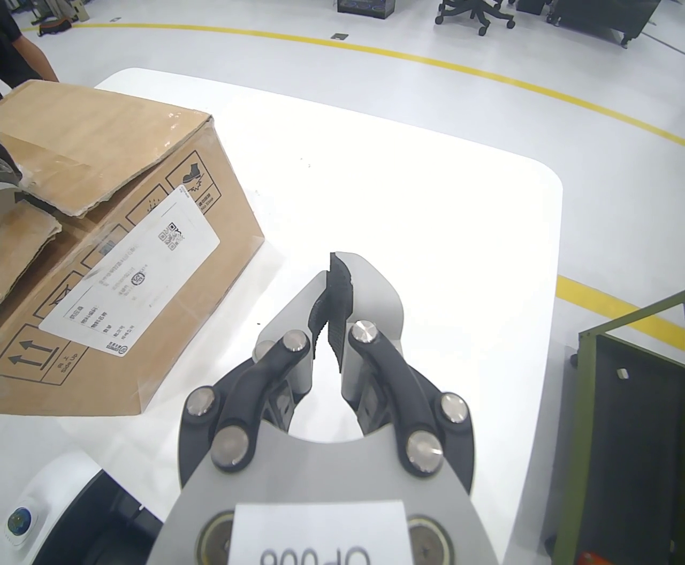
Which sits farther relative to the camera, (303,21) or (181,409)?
(303,21)

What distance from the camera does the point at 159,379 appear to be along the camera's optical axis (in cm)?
25.9

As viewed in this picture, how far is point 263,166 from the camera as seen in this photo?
1.307 feet

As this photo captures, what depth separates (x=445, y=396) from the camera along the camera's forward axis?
0.237 ft

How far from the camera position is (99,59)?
2.019 m

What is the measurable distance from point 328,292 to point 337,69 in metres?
2.108

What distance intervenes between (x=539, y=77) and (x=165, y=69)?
8.816 feet

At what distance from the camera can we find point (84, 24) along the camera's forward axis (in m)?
2.592

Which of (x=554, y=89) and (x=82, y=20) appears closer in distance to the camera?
(x=554, y=89)

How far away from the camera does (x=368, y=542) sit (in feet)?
0.144

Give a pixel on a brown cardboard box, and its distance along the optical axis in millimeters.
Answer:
[81,134], 187 millimeters

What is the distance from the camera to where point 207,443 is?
63mm

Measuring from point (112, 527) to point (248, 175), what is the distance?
0.762m

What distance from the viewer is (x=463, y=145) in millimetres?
393

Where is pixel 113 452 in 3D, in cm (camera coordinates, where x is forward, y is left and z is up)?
(23.7, 21.2, -17.4)

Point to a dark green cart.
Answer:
[631, 417]

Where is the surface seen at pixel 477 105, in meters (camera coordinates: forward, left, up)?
(1.458, -0.874, 1.019)

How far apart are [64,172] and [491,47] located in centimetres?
271.9

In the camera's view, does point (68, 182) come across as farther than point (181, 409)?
No
